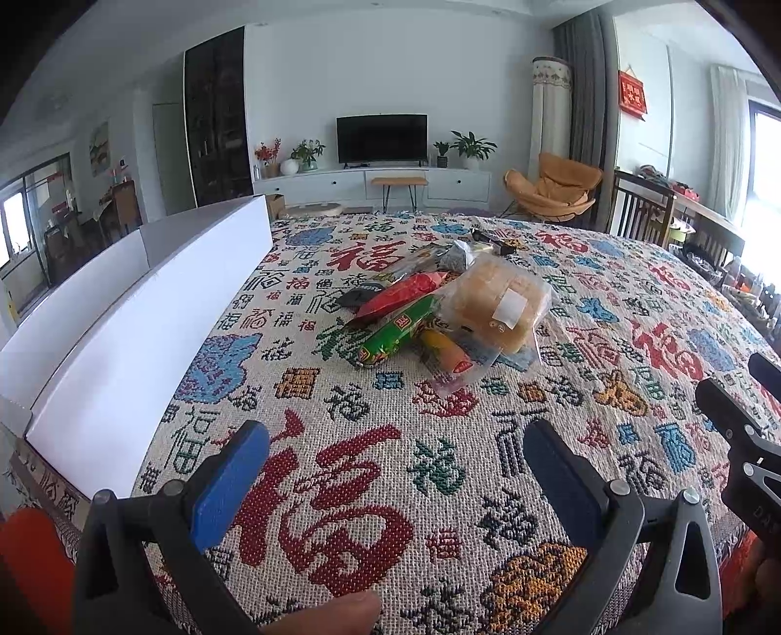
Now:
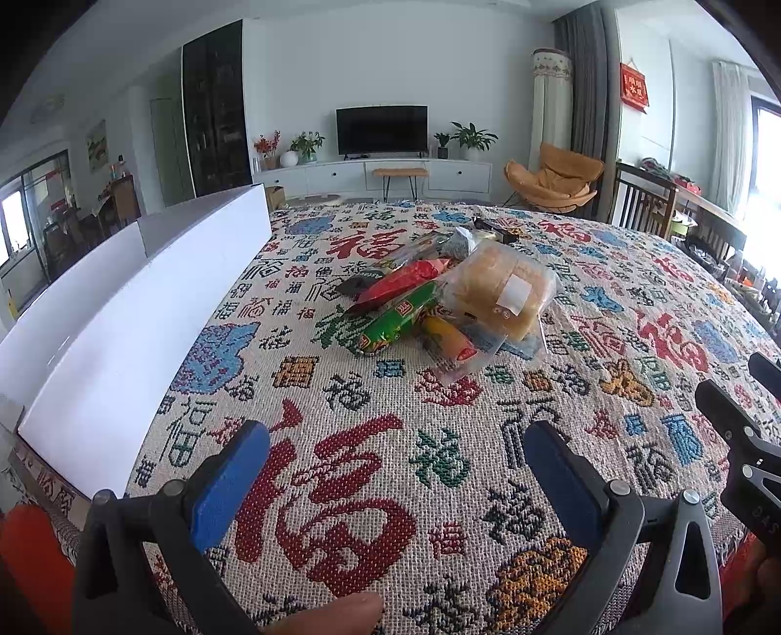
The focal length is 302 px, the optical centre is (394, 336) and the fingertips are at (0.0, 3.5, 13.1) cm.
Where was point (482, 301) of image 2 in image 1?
[478, 315]
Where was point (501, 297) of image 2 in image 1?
[497, 311]
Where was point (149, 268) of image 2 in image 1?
[154, 279]
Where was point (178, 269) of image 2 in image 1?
[183, 281]
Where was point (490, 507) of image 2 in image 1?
[484, 514]
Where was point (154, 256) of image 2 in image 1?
[159, 267]
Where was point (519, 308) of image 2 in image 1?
[514, 322]
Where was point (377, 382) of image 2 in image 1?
[376, 393]
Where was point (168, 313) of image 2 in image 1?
[173, 323]
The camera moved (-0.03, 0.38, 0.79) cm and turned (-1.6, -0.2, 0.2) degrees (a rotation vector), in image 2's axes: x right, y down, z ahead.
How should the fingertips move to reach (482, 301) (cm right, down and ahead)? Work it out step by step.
In image 1: (478, 315)
Lens distortion: small
With the camera's turn undone = (478, 315) rotated by (1.6, 0.2, -0.2) degrees = (479, 306)
Shift in y = 306 - 301 = 5 px, too small to triangulate
Depth by eye ~ 23.3 cm
Right of the camera ~ 7.0 cm
Down from the camera ~ -2.8 cm
Offset = (right, down, depth) - fingertips = (7.0, -2.8, 23.3) - (0.0, 3.5, 13.1) = (7.0, -6.3, 10.2) cm
Between the fingers? no
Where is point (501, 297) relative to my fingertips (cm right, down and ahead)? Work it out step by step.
In image 1: (497, 311)
Lens distortion: small
With the camera's turn undone = (497, 311) rotated by (1.6, 0.2, -0.2) degrees = (498, 302)
Shift in y = 302 - 297 = 5 px, too small to triangulate
Depth by eye ~ 22.4 cm
Right of the camera ~ 8.3 cm
Down from the camera ~ -3.0 cm
Offset = (right, down, depth) - fingertips = (8.3, -3.0, 22.4) - (0.0, 3.5, 13.1) = (8.3, -6.5, 9.3) cm
Between the fingers? no
